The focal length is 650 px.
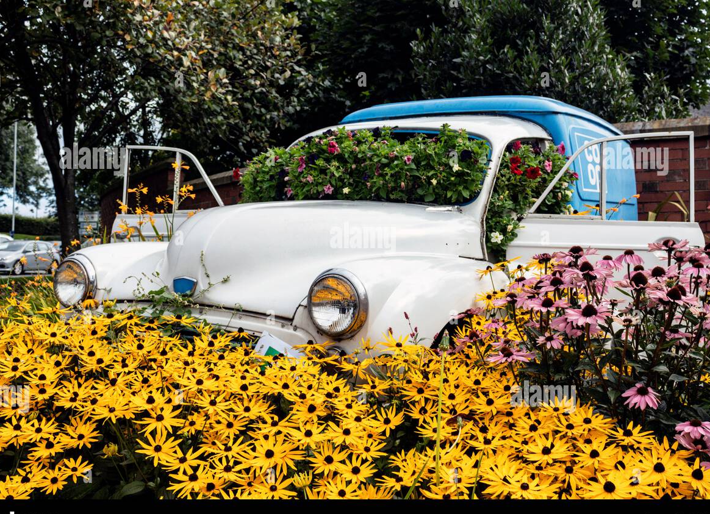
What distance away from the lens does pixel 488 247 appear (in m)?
3.58

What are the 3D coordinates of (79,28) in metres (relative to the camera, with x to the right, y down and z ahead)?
(-3.66, -3.03, 8.76)

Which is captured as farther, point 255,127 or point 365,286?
point 255,127

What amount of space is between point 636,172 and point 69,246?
799cm

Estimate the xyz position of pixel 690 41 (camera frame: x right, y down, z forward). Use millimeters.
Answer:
(5943, -3816, 11543)

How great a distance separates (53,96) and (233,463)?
36.4ft

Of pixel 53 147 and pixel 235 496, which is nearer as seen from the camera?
pixel 235 496

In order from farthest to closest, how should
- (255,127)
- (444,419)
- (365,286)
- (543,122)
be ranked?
(255,127) → (543,122) → (365,286) → (444,419)

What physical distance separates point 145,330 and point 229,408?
101 centimetres

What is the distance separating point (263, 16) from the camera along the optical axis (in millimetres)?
11163

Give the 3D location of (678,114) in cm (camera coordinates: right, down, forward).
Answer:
(550, -241, 1104)

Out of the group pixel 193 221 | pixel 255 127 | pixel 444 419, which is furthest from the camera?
pixel 255 127

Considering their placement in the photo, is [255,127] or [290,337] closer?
[290,337]

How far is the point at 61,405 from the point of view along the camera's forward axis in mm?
2100

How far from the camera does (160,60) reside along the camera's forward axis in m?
9.49

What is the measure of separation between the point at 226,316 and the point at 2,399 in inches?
46.4

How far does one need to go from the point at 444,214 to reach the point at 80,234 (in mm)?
11416

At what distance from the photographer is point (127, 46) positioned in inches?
355

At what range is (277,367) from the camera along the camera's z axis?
218 centimetres

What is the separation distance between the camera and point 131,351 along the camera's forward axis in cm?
239

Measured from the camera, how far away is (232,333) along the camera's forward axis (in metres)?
2.99

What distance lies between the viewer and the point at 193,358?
2.26 metres

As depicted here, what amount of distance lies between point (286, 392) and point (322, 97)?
10.5 m
